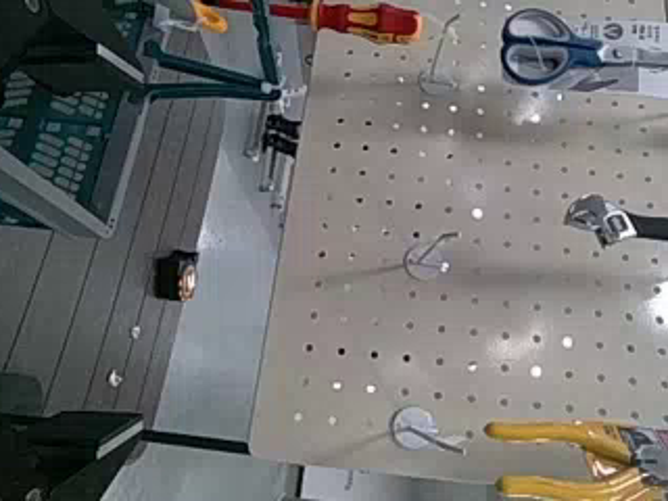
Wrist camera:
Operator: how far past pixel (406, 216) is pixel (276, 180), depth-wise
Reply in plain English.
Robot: Just about 178.4 cm.
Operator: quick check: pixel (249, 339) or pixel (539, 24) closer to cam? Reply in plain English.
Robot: That's pixel (539, 24).
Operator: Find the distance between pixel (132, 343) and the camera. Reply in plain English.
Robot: That's 72.3 cm.
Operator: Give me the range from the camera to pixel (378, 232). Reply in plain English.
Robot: The depth is 42.8 cm.
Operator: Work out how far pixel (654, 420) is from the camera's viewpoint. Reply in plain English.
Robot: 36.9 cm or so.
